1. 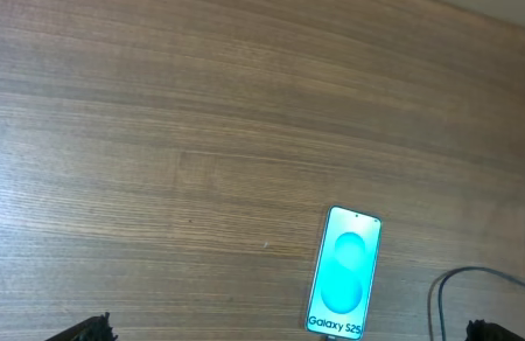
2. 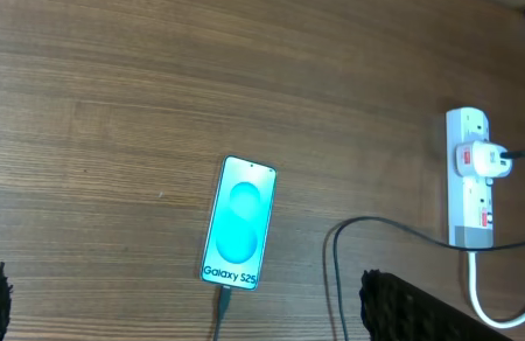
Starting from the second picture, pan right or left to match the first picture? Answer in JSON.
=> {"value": "left"}
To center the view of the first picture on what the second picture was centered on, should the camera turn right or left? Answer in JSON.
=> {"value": "right"}
